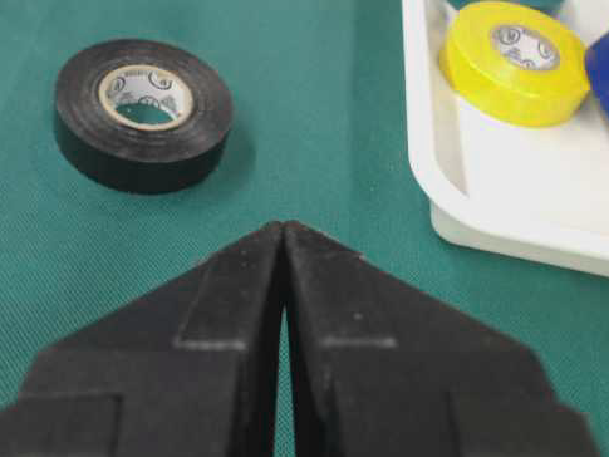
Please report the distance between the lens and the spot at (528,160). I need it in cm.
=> 37
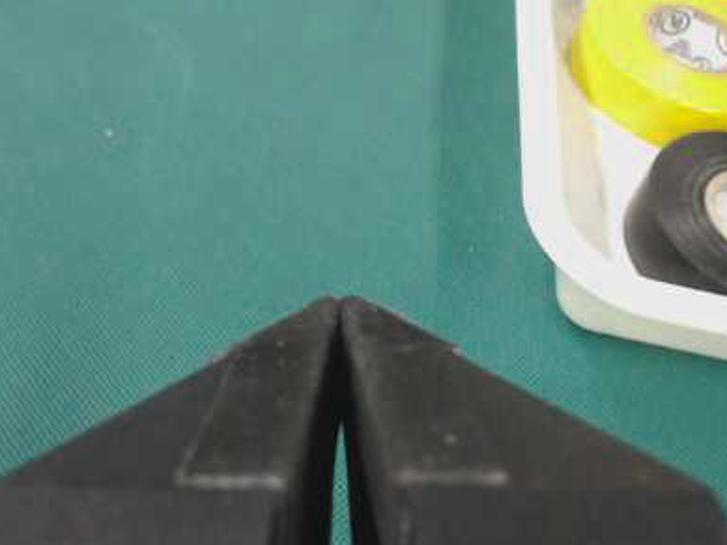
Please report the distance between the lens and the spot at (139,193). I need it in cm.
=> 33
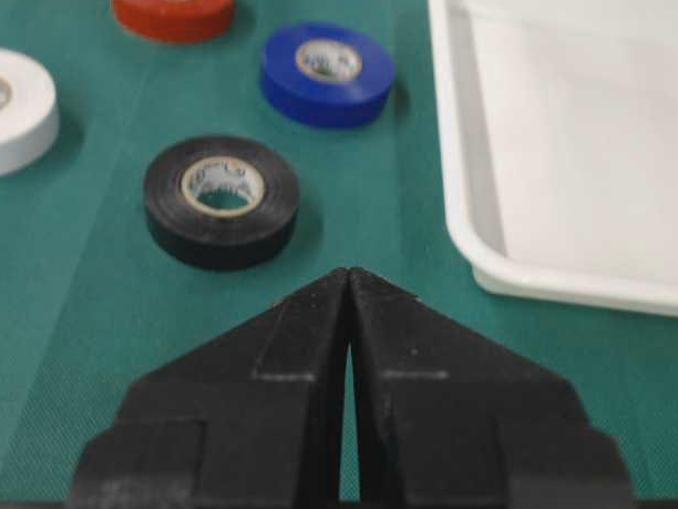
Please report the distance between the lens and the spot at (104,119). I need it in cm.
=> 37
